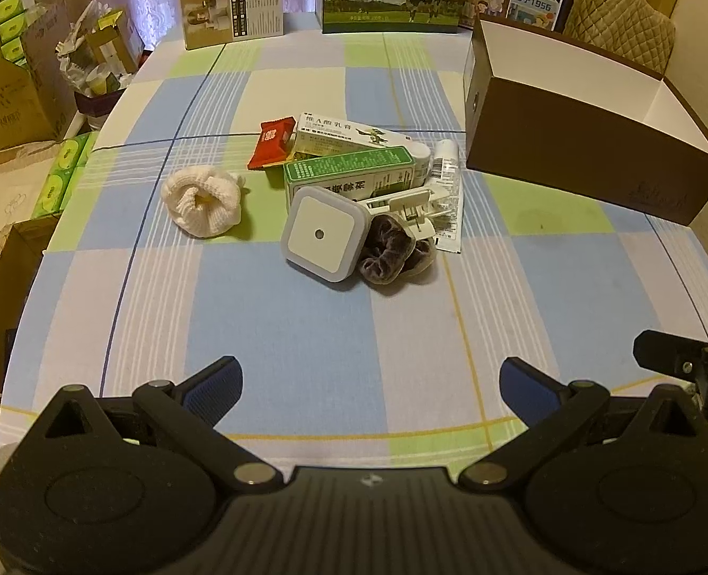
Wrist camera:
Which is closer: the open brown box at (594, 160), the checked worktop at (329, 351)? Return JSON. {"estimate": "checked worktop"}
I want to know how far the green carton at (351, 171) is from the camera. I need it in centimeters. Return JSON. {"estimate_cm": 32.8}
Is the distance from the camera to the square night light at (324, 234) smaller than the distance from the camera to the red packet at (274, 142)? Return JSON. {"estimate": true}
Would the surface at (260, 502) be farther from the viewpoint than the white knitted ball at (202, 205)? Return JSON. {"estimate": false}
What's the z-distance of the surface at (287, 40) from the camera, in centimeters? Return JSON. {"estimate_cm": 59.5}
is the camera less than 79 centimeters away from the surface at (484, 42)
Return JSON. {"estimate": true}
